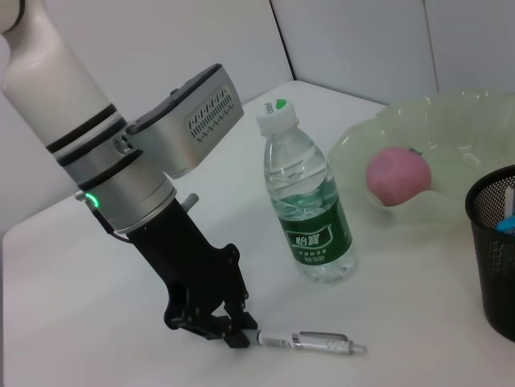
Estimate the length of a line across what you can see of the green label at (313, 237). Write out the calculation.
Real span ≈ 5.5 cm
Edge pixels: (290, 245), (347, 227)
Apparent span = √((347 - 290)² + (245 - 227)²) = 60 px
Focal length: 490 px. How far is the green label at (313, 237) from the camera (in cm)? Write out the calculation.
Depth = focal length · real span / apparent span = 490 · 5.5 / 60 = 44.9 cm
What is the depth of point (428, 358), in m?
0.37
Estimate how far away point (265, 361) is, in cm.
41.5
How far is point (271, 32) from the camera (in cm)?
92.2
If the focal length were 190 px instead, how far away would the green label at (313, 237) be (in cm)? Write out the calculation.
Depth = focal length · real span / apparent span = 190 · 5.5 / 60 = 17.4 cm
